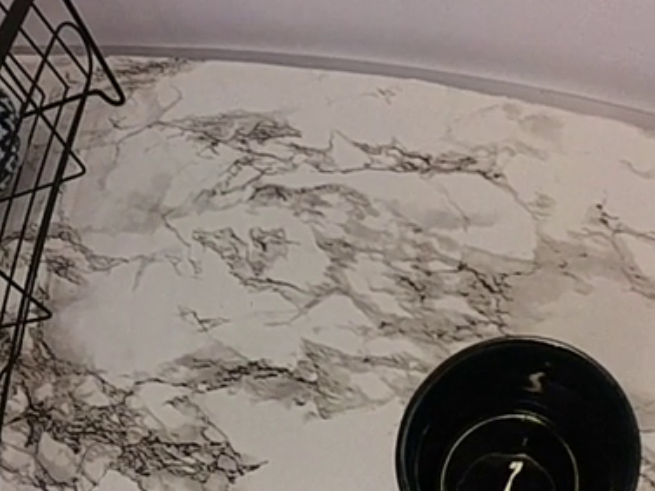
Q: From where the camera stands, is the dark navy mug @ (519, 458) or the surface at (380, 312) closer?
A: dark navy mug @ (519, 458)
Q: From where the camera stands, is the surface at (528, 108) or the surface at (572, 221) closer?
A: surface at (572, 221)
Q: From where the camera stands, is the surface at (640, 408) or the surface at (380, 195) closer?
A: surface at (640, 408)
Q: From where the camera stands, is the surface at (82, 7) or the surface at (364, 343) closer?
A: surface at (364, 343)
